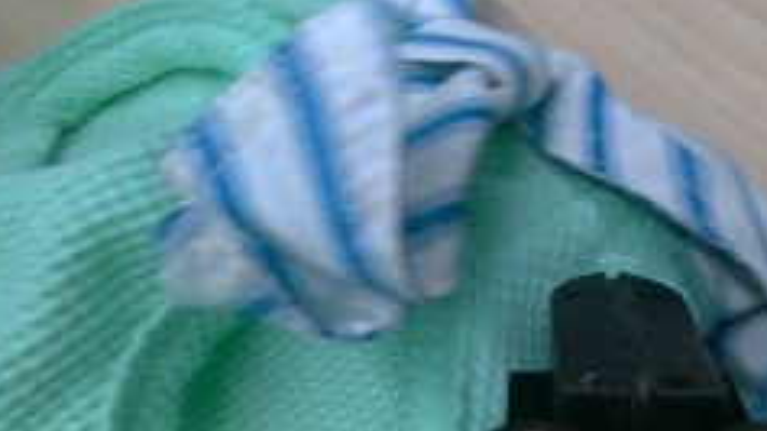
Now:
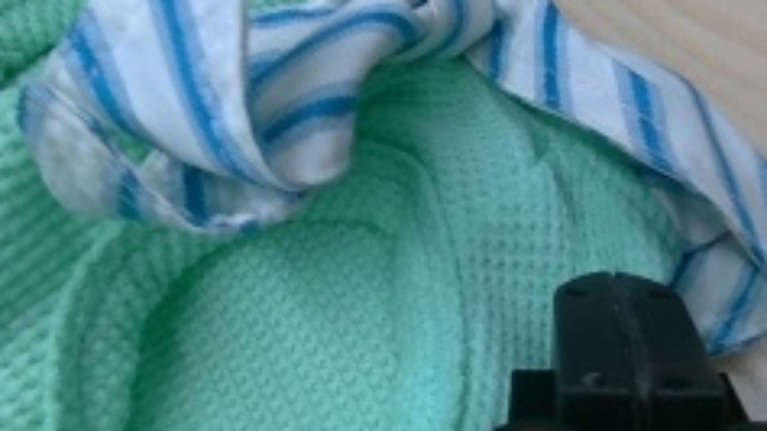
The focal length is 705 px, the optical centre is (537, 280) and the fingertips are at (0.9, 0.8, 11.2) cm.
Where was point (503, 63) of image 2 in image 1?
[548, 127]
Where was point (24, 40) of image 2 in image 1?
[78, 99]
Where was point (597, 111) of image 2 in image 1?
[644, 178]
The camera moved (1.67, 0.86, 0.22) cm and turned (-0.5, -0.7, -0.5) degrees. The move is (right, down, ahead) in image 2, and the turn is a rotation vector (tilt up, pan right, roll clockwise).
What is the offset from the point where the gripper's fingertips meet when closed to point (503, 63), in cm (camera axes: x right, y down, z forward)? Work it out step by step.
In image 1: (548, 127)
Lens distortion: small
Corrected for the turn = (548, 127) rotated by (0.5, 0.7, 0.5) degrees = (558, 121)
Parallax in y = 121 − 63 = 58 px
Pixels from centre = 121 − 280 = -159 px
Depth = (focal length × move down − pixels from centre × move ahead) ÷ parallax = (705 × 0.86 − (-159) × 0.22) ÷ 58 = (606.3 − (-34.98)) ÷ 58 = 641.28 ÷ 58 = 11.1 cm
Right of the camera = (x − centre x) × depth ÷ focal length = (503 − 537) × 11.1 ÷ 705 = -0.5 cm
Down from the camera = (y − centre y) × depth ÷ focal length = (63 − 280) × 11.1 ÷ 705 = -3.4 cm
From the fingertips = (right, down, depth) − fingertips = (-0.5, -3.4, 11.1) − (0.9, 0.8, 11.2) = (-1.4, -4.2, -0.1) cm
Is that point where the fingertips would close? no
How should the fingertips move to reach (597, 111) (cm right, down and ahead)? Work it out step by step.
In image 1: (644, 178)
Lens distortion: small
Corrected for the turn = (644, 178) rotated by (0.5, 0.7, 0.5) degrees = (654, 172)
Parallax in y = 172 − 111 = 61 px
Pixels from centre = 172 − 280 = -108 px
Depth = (focal length × move down − pixels from centre × move ahead) ÷ parallax = (705 × 0.86 − (-108) × 0.22) ÷ 61 = (606.3 − (-23.76)) ÷ 61 = 630.06 ÷ 61 = 10.3 cm
Right of the camera = (x − centre x) × depth ÷ focal length = (597 − 537) × 10.3 ÷ 705 = 0.9 cm
Down from the camera = (y − centre y) × depth ÷ focal length = (111 − 280) × 10.3 ÷ 705 = -2.5 cm
From the fingertips = (right, down, depth) − fingertips = (0.9, -2.5, 10.3) − (0.9, 0.8, 11.2) = (0.0, -3.3, -0.9) cm
Is that point where the fingertips would close? no
